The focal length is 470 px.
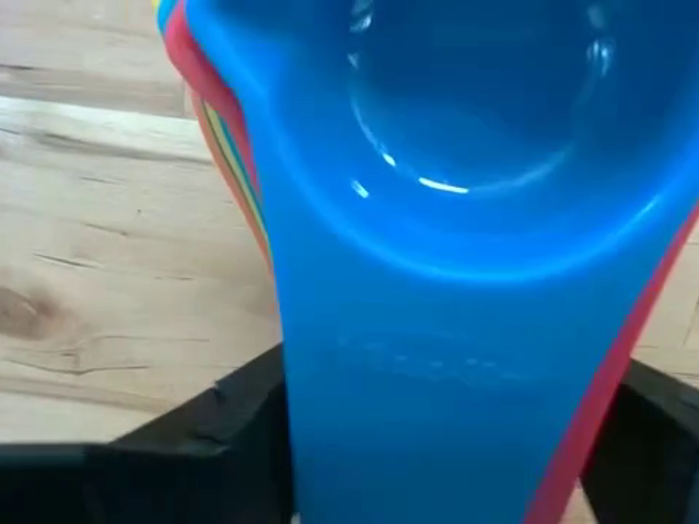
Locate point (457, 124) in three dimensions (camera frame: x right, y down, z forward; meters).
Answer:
(0.017, -0.021, 0.072)

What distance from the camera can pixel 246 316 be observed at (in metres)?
0.145

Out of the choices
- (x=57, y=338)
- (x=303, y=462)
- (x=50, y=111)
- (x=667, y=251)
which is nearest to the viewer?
(x=667, y=251)

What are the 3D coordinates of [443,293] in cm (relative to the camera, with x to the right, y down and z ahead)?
(1.2, 0.4, 5.7)

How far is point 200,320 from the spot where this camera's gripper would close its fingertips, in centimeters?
7.8

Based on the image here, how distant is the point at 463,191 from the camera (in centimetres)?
7.0

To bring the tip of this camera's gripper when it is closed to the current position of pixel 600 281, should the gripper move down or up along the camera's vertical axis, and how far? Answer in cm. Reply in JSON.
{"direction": "up", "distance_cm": 1.7}

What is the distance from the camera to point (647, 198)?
52mm

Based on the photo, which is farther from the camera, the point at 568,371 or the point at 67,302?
the point at 67,302

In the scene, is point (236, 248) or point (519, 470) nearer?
point (519, 470)

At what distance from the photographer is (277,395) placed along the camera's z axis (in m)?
0.074

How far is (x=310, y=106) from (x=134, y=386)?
5.18 inches

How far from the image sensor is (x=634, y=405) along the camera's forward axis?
0.224ft

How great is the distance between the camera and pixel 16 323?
16.1 centimetres

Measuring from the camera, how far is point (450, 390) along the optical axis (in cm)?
6.2

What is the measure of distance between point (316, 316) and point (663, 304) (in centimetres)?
10.8

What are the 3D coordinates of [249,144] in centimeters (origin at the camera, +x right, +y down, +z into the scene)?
(-1.2, -1.4, 5.7)

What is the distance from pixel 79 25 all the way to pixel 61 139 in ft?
0.101

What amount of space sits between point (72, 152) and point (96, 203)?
1.5cm

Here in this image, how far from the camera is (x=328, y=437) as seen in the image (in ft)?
0.227

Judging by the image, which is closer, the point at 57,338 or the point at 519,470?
the point at 519,470

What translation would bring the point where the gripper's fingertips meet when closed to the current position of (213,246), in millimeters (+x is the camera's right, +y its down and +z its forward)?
(-60, -23, 33)

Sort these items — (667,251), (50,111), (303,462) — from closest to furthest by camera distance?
(667,251) < (303,462) < (50,111)

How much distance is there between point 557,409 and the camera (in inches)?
2.40

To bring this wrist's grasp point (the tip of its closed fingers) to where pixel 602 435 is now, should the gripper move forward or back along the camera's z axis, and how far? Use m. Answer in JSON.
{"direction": "back", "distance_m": 0.031}

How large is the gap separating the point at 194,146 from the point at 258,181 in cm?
8.4
